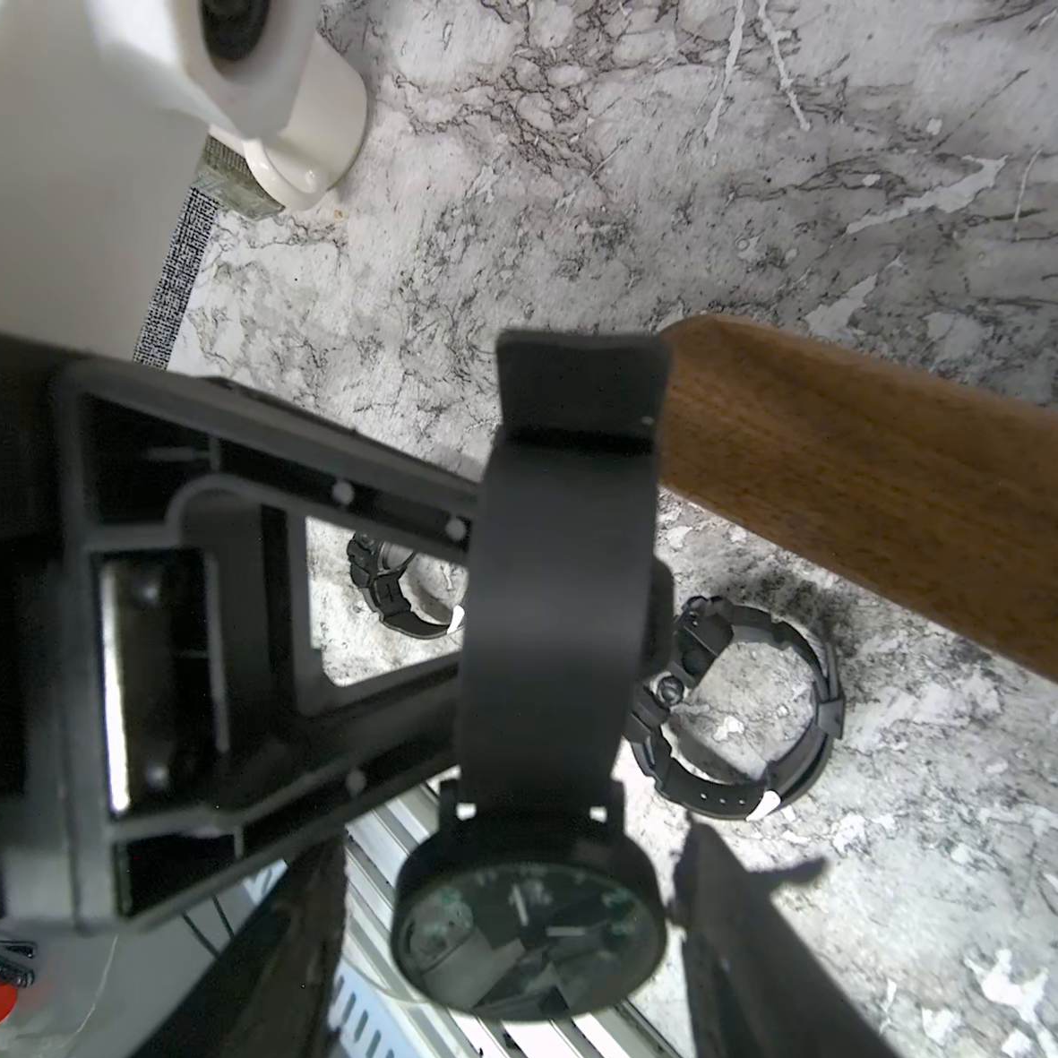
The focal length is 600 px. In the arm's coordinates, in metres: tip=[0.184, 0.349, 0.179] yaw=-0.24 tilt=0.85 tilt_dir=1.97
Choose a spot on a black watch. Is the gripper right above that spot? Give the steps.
Black watch: at (710, 624)
Going straight down, the gripper lands at: (760, 736)
Error right in the picture ~ -0.004 m
Error up in the picture ~ 0.039 m
Picture right, in the arm's axes = (cos(yaw), sin(yaw)) = (cos(-0.24), sin(-0.24)) = (0.971, -0.238)
Picture up, in the arm's axes = (-sin(yaw), cos(yaw)) = (0.238, 0.971)
Move = error right * picture right + error up * picture up = -0.004 * (0.971, -0.238) + 0.039 * (0.238, 0.971) = (0.005, 0.039) m
Goal = tip + move = (0.184, 0.349) + (0.005, 0.039) = (0.189, 0.388) m
Distance to move = sqrt(0.005**2 + 0.039**2) = 0.039 m
Lined up (within 0.02 m)? 0.039 >= 0.02, so no
